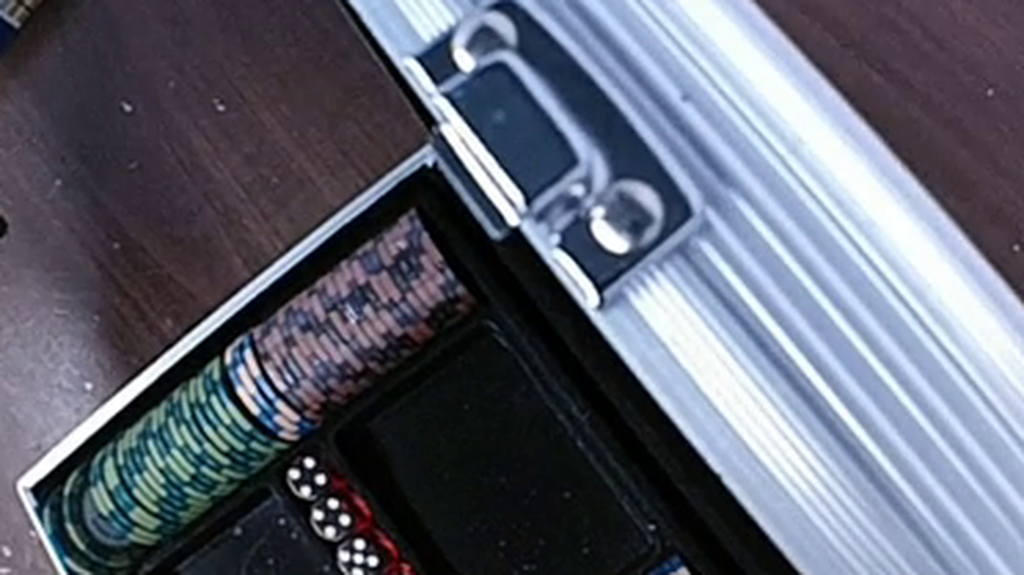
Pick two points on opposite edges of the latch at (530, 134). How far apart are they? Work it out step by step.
True span ≈ 2.8 cm
Opposite edges: (449, 37), (638, 263)
Span in pixels = √((638 − 449)² + (263 − 37)²) = 295 px
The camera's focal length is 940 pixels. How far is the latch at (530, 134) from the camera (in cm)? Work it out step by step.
Distance from the camera = focal length × true span ÷ span in pixels = 940 × 2.8 ÷ 295 = 8.9 cm
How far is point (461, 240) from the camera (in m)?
0.293
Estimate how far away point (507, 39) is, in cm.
8.6
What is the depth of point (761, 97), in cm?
8.7
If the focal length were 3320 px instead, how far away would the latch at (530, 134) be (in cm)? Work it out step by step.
Distance from the camera = focal length × true span ÷ span in pixels = 3320 × 2.8 ÷ 295 = 31.5 cm
